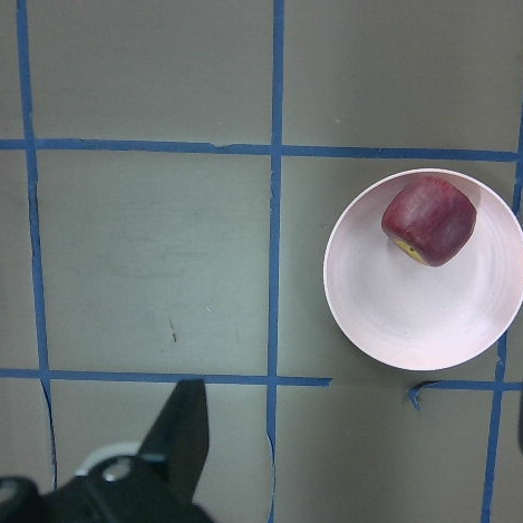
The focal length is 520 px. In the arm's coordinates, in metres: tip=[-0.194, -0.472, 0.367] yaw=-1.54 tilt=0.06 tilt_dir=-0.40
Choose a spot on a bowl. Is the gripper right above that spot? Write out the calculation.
Bowl: at (418, 317)
Where the gripper would land: (336, 251)
Error right in the picture ~ 0.082 m
Error up in the picture ~ -0.071 m
Picture right, in the arm's axes = (cos(yaw), sin(yaw)) = (cos(-1.54), sin(-1.54)) = (0.031, -1.000)
Picture up, in the arm's axes = (-sin(yaw), cos(yaw)) = (1.000, 0.031)
Move = error right * picture right + error up * picture up = 0.082 * (0.031, -1.000) + (-0.071) * (1.000, 0.031) = (-0.068, -0.084) m
Goal = tip + move = (-0.194, -0.472) + (-0.068, -0.084) = (-0.262, -0.556) m
Length of the move = sqrt((-0.068)**2 + (-0.084)**2) = 0.108 m
Lined up (within 0.02 m)? 0.108 >= 0.02, so no
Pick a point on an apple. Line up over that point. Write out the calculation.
Apple: at (431, 218)
Where the gripper would land: (336, 251)
Error right in the picture ~ 0.078 m
Error up in the picture ~ 0.034 m
Picture right, in the arm's axes = (cos(yaw), sin(yaw)) = (cos(-1.54), sin(-1.54)) = (0.031, -1.000)
Picture up, in the arm's axes = (-sin(yaw), cos(yaw)) = (1.000, 0.031)
Move = error right * picture right + error up * picture up = 0.078 * (0.031, -1.000) + 0.034 * (1.000, 0.031) = (0.036, -0.077) m
Goal = tip + move = (-0.194, -0.472) + (0.036, -0.077) = (-0.158, -0.549) m
Length of the move = sqrt(0.036**2 + (-0.077)**2) = 0.085 m
Lined up before moving (within 0.02 m)? 0.085 >= 0.02, so no
